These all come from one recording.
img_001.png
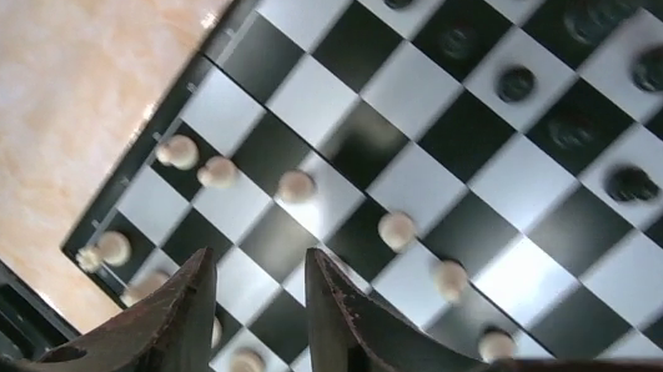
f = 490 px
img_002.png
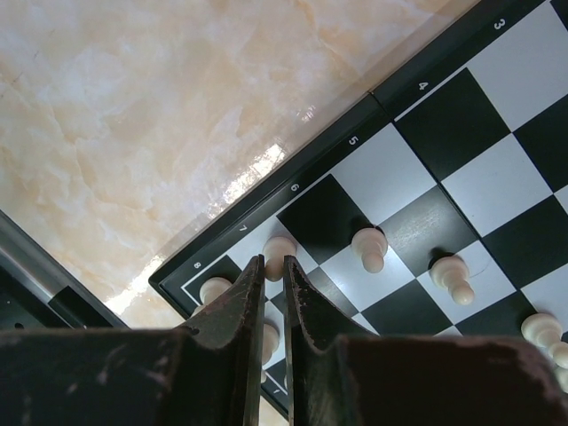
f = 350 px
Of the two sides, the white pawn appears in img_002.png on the right.
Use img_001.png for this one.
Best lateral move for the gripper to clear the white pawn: right.
